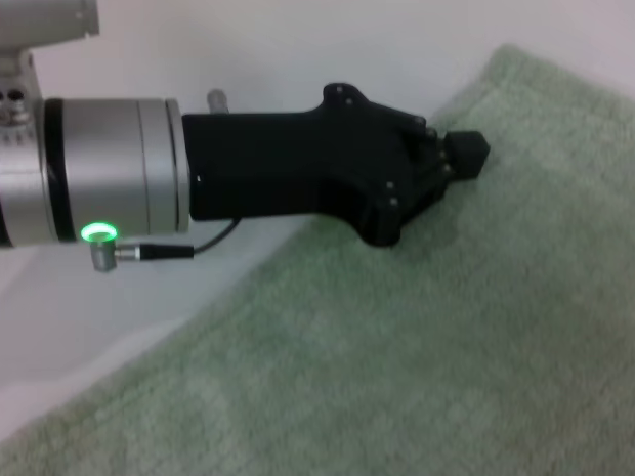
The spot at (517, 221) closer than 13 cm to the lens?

No.

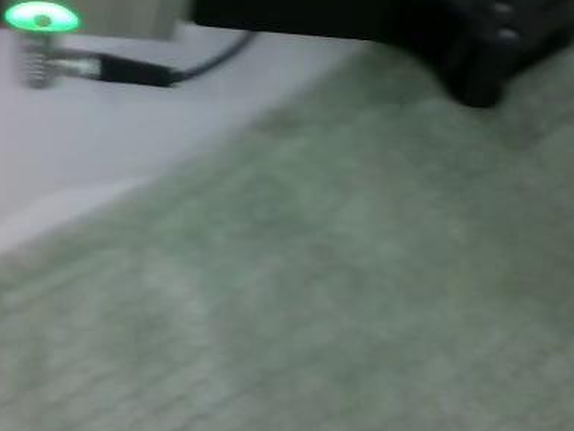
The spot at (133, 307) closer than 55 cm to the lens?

Yes.

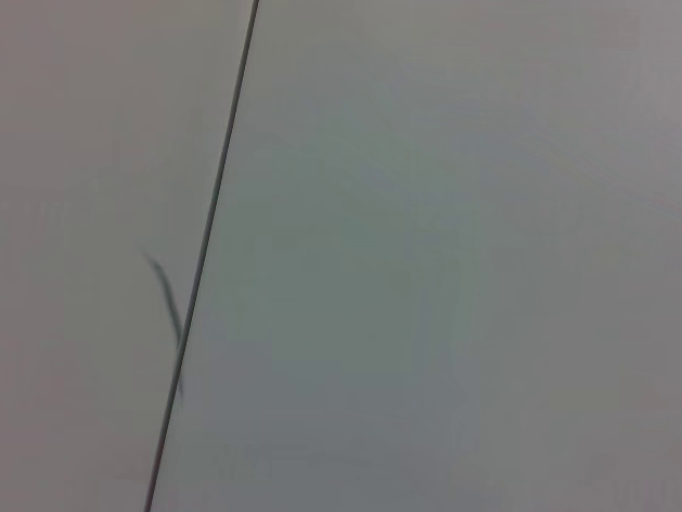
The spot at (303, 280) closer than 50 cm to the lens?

Yes.

